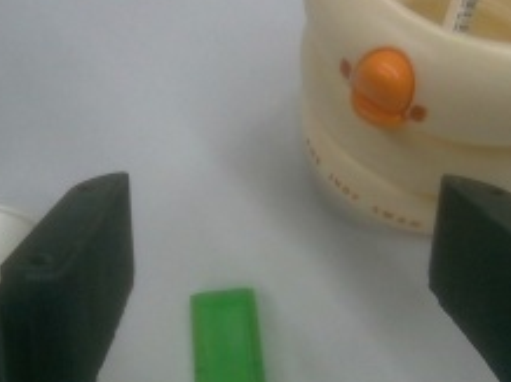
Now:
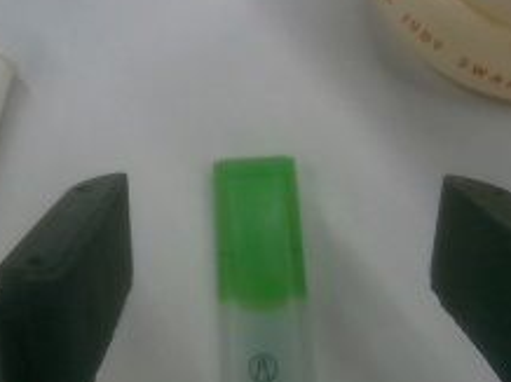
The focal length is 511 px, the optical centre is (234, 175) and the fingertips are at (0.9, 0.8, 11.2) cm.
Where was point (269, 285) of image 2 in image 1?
out of view
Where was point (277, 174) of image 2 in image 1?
[240, 303]
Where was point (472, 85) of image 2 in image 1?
[386, 225]
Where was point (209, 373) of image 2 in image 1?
out of view
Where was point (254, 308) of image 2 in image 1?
out of view
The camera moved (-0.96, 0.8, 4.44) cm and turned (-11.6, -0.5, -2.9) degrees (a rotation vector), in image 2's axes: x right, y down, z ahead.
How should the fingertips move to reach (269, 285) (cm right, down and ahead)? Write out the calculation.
In image 1: out of view, so can't triangulate
Estimated depth ~ 13.1 cm
Right of the camera = (x - centre x) * depth / focal length = (269 - 234) * 13.1 / 511 = 0.9 cm
Down from the camera = (y - centre y) * depth / focal length = (285 - 175) * 13.1 / 511 = 2.8 cm
Offset = (right, down, depth) - fingertips = (0.9, 2.8, 13.1) - (0.9, 0.8, 11.2) = (0.0, 2.0, 1.9) cm
Would closing now pinch that exact spot? no
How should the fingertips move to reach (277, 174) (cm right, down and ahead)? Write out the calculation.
In image 1: (240, 303)
Lens distortion: small
With the camera's turn undone = (240, 303) rotated by (11.6, 0.5, 2.9) degrees = (241, 197)
Disparity in x = 241 - 277 = -36 px
Pixels from centre = 241 - 234 = 7 px
Depth = (focal length * move right - pixels from centre * move ahead) / disparity = (511 * (-0.96) - 7 * 4.44) / (-36) = (-490.56 - 31.08) / (-36) = -521.64 / (-36) = 14.5 cm
Right of the camera = (x - centre x) * depth / focal length = (277 - 234) * 14.5 / 511 = 1.2 cm
Down from the camera = (y - centre y) * depth / focal length = (174 - 175) * 14.5 / 511 = 0.0 cm
Offset = (right, down, depth) - fingertips = (1.2, 0.0, 14.5) - (0.9, 0.8, 11.2) = (0.3, -0.8, 3.3) cm
Would closing now pinch that exact spot? no
